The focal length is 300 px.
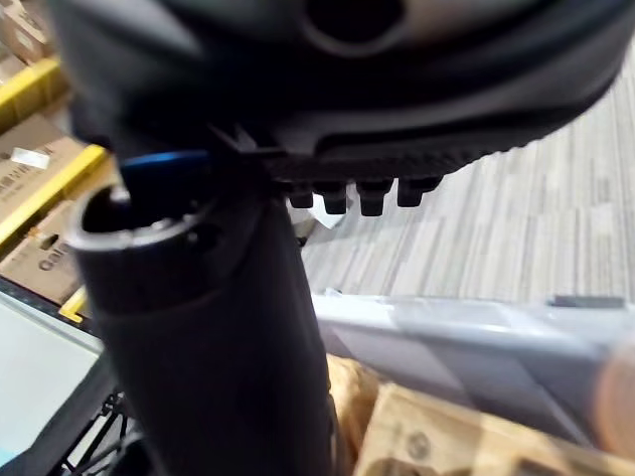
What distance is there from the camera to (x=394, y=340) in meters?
0.156

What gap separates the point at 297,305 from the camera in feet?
0.197

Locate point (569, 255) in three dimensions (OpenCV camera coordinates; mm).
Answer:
(518, 35, 613)

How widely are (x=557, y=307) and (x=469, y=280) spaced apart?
2.213 feet

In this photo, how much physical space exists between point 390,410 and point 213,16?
0.121 metres

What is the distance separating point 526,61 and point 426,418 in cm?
10.4

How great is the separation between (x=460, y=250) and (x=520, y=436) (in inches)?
30.79

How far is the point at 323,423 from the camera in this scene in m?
0.073

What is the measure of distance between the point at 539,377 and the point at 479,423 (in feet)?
0.192

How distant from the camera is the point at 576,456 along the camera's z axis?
74mm

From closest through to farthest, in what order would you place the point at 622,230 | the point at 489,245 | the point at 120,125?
the point at 120,125 → the point at 622,230 → the point at 489,245

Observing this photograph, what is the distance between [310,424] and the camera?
67mm

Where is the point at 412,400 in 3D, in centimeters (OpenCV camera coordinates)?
(3.4, 5.8, 10.8)

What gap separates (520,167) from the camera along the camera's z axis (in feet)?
2.678

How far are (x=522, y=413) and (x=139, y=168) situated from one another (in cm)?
17.8

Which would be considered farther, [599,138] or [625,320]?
[599,138]

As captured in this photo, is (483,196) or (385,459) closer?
(385,459)

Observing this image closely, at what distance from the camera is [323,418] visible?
0.073 metres

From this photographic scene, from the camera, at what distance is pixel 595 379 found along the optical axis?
7.9cm

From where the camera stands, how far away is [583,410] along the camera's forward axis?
0.280ft

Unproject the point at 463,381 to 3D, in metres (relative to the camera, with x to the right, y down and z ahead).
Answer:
(0.067, 0.067, 0.138)

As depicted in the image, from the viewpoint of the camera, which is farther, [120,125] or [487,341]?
[487,341]

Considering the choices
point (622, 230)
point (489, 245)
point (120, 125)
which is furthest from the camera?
point (489, 245)
